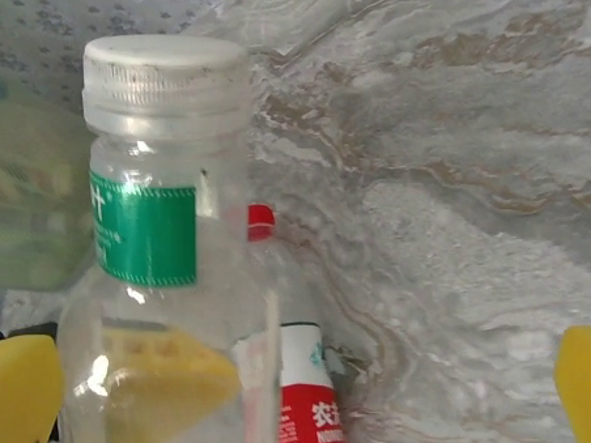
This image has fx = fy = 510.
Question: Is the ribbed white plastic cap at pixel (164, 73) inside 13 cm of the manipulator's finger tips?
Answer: Yes.

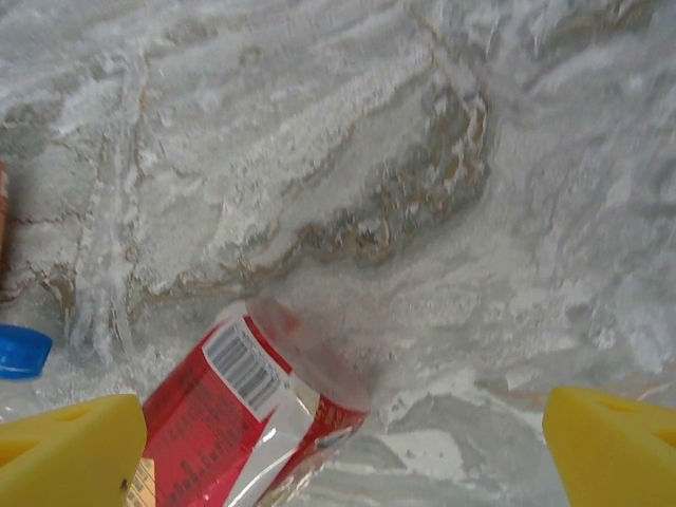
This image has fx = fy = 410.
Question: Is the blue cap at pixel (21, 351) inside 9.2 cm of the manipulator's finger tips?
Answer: No.

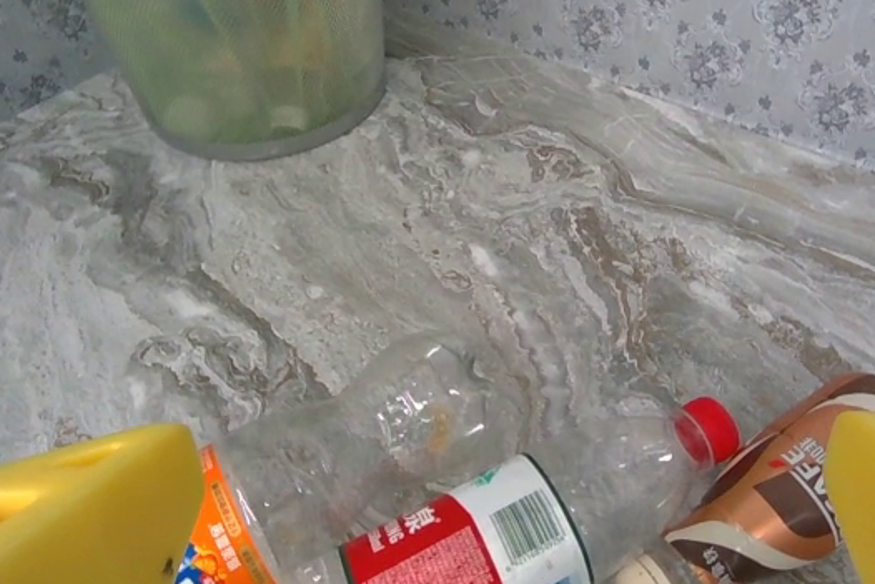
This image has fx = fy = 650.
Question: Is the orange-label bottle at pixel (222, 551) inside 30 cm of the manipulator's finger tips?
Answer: Yes.

